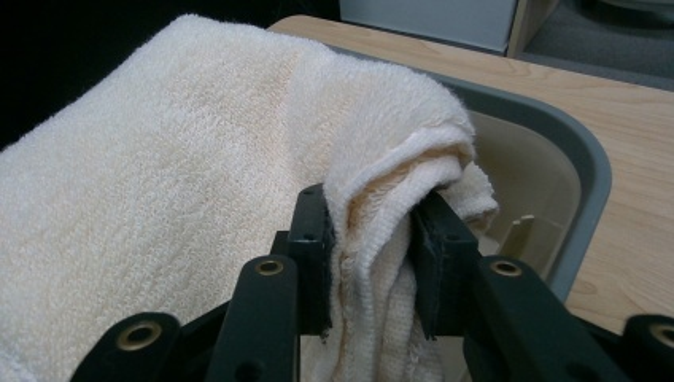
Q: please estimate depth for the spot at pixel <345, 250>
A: roughly 8.0 centimetres
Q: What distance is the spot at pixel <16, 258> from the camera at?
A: roughly 8.8 centimetres
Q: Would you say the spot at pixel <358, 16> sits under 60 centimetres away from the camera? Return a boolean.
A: false
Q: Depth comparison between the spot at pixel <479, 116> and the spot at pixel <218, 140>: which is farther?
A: the spot at pixel <479, 116>
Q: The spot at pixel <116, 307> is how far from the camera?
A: roughly 8.7 centimetres
